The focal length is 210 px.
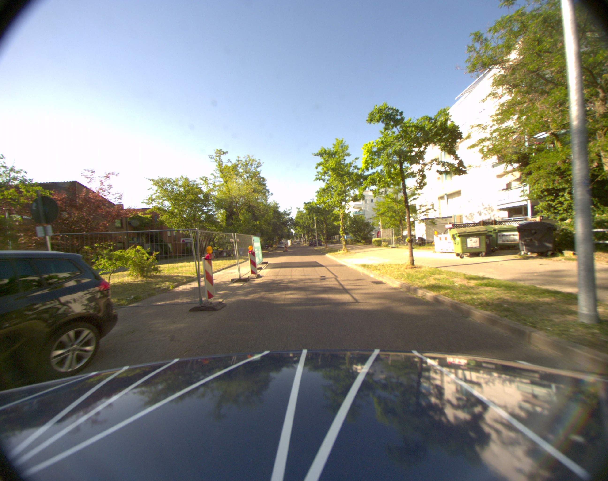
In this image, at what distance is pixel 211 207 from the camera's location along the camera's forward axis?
29.0 m

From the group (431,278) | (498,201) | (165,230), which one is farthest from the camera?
(165,230)

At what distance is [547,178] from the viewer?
30.5 ft

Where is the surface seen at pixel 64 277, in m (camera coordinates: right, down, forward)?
(-3.32, 0.48, 2.95)

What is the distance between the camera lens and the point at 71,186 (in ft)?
68.4

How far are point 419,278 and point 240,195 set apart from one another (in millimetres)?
21076

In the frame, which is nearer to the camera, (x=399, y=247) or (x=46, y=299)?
(x=46, y=299)

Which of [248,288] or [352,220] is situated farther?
[352,220]

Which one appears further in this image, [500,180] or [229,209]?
[229,209]

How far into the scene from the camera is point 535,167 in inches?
373

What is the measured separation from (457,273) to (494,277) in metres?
1.11

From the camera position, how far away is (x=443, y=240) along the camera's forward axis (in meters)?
12.8

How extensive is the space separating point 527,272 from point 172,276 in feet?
51.3

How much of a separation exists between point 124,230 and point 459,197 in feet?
138

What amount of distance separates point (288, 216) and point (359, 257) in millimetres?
54417

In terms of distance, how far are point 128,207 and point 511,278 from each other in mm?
13069

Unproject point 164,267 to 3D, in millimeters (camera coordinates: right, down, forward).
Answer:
(-11743, 2042, 17861)

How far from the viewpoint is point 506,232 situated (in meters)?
11.6

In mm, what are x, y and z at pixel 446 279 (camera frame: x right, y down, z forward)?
(4497, 1150, 6815)

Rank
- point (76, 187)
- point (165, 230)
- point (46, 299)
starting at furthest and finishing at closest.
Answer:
point (165, 230)
point (76, 187)
point (46, 299)

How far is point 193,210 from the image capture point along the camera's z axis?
23599 mm

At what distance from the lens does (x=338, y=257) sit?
699 inches

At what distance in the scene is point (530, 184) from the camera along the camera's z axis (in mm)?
9907
